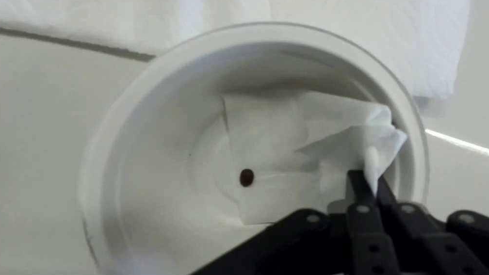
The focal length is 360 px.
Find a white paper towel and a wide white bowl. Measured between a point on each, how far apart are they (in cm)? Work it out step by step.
White paper towel: at (307, 135), depth: about 17.8 cm
Wide white bowl: at (156, 186), depth: about 18.2 cm
Offset in the image plane: about 8.1 cm
Depth offset = 18.2 - 17.8 = 0.4 cm
Straight-line distance = sqrt(offset in the image plane^2 + depth offset^2) = sqrt(8.1^2 + 0.4^2) = 8.1 cm
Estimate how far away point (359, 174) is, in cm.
16.1
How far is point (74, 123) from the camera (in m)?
0.178
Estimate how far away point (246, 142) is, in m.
0.186
